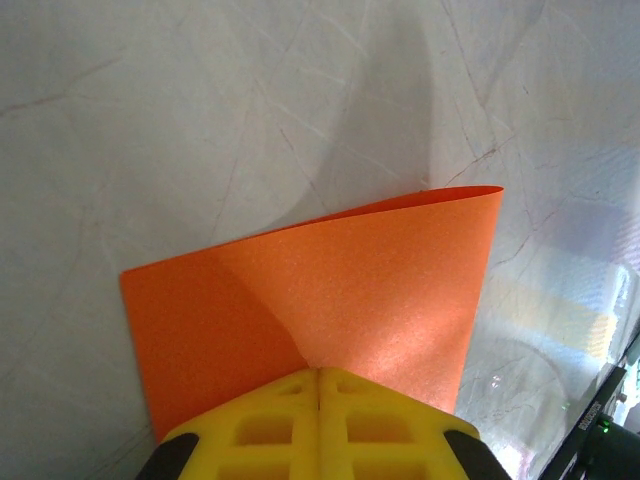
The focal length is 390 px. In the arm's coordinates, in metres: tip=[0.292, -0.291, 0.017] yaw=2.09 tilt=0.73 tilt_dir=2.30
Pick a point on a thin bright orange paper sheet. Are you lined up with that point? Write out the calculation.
Thin bright orange paper sheet: pixel (340, 290)
Spot straight below the gripper: (313, 386)
Error right in the picture ≈ 0.006 m
Error up in the picture ≈ 0.024 m
Picture right, in the arm's axes = (cos(yaw), sin(yaw)) = (cos(2.09), sin(2.09)) = (-0.496, 0.868)
Picture up, in the arm's axes = (-sin(yaw), cos(yaw)) = (-0.868, -0.496)
Move = error right × picture right + error up × picture up = 0.006 × (-0.496, 0.868) + 0.024 × (-0.868, -0.496) = (-0.024, -0.007) m
Target = tip + move = (0.292, -0.291) + (-0.024, -0.007) = (0.268, -0.298) m
Distance to move = √((-0.024)² + (-0.007)²) = 0.025 m
Lined up (within 0.02 m)? 0.025 ≥ 0.02, so no
